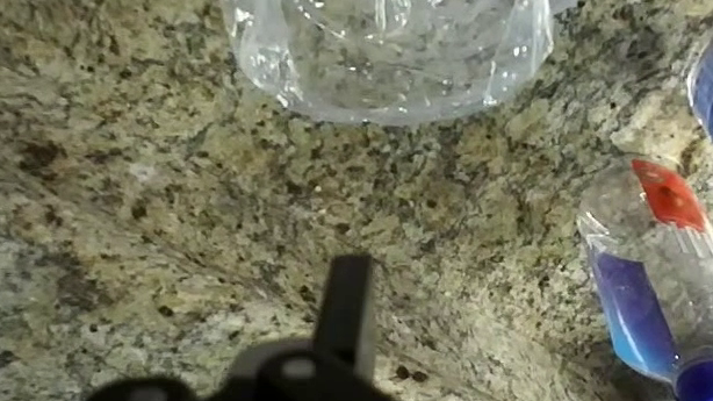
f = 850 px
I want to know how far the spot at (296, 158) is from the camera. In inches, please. 20.1
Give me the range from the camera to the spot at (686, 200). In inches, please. 18.0
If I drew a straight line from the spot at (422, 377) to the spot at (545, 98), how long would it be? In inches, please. 6.8
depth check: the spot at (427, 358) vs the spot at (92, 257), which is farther spot at (427, 358)
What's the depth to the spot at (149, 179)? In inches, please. 19.1
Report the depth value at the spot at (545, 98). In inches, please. 19.0
